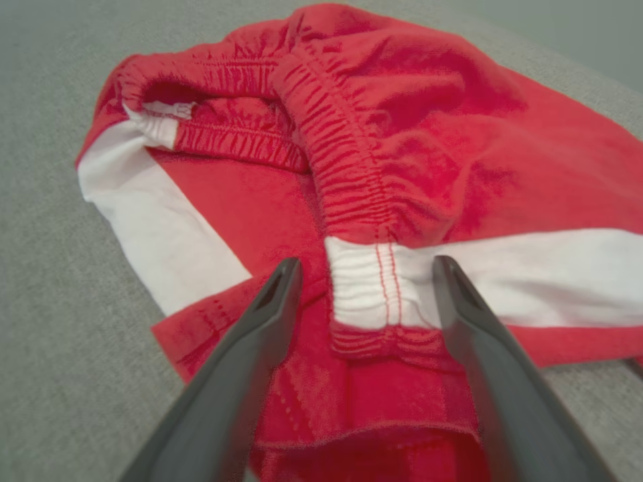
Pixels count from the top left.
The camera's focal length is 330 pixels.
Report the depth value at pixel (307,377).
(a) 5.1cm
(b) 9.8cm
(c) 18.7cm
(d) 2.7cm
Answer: b
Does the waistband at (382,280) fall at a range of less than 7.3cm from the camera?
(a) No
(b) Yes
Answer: a
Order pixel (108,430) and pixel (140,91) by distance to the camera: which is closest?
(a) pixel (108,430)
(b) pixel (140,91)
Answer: a
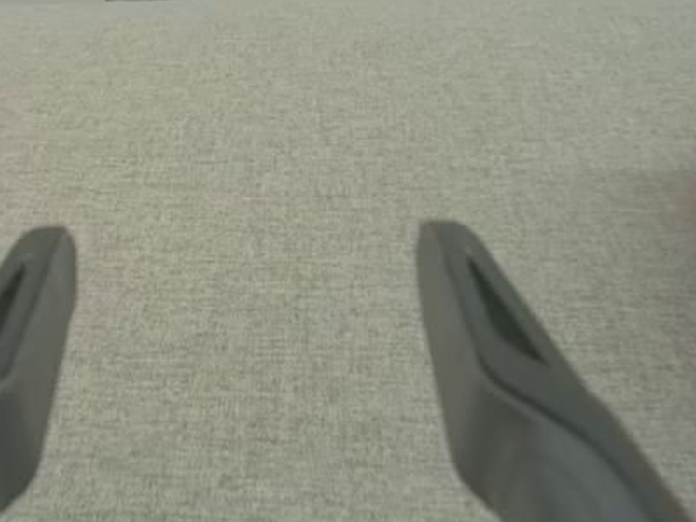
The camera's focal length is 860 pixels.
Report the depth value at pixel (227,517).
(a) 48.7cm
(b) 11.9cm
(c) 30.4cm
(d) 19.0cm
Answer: d
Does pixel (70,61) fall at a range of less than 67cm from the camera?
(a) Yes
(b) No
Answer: a
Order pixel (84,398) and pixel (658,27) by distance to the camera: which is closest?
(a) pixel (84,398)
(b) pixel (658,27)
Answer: a
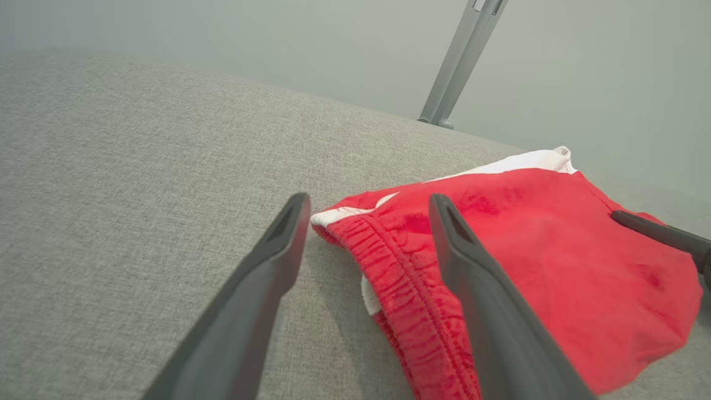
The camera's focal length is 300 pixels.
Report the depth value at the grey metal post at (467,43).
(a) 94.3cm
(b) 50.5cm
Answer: b
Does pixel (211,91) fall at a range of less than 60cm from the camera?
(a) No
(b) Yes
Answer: b
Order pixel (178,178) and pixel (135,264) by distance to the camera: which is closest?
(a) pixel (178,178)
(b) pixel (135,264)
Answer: b
